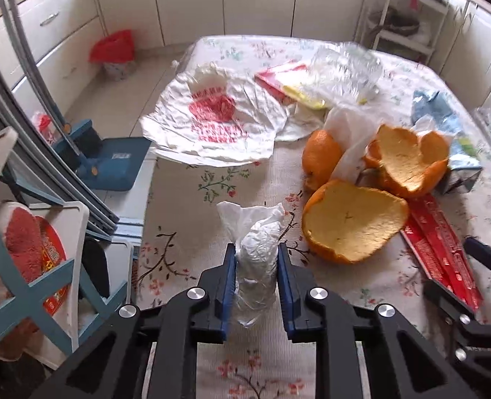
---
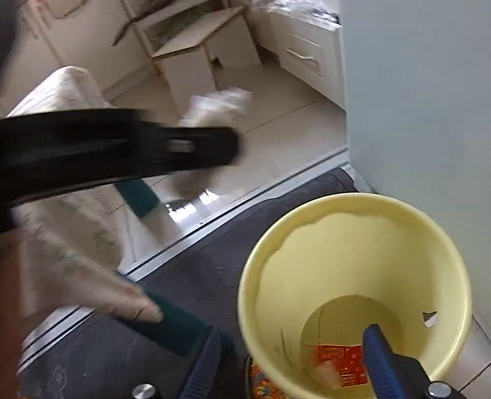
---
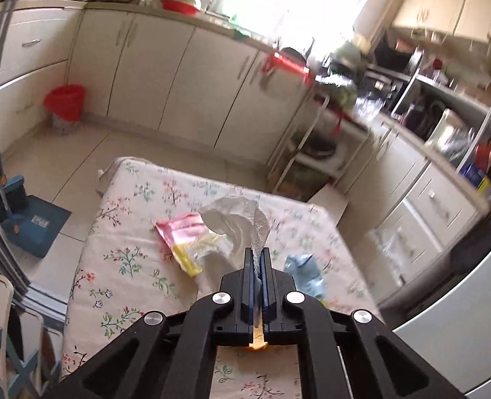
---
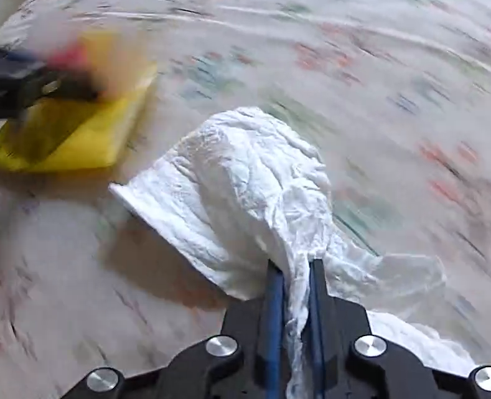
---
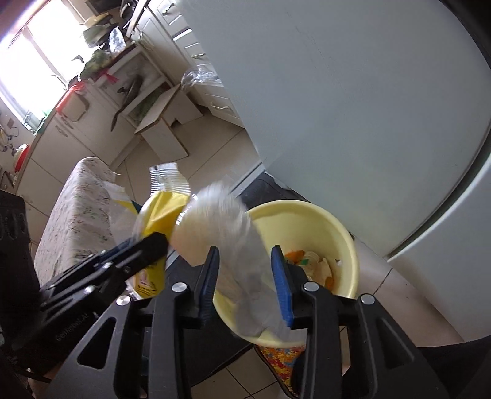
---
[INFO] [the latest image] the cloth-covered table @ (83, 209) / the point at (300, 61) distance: 0.404 meters.
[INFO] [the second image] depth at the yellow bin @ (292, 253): 0.327 meters.
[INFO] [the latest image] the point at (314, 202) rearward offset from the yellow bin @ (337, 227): 0.189 meters.
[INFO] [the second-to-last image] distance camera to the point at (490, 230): 0.122 meters.
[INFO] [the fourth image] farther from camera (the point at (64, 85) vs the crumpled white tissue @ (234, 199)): The point at (64, 85).
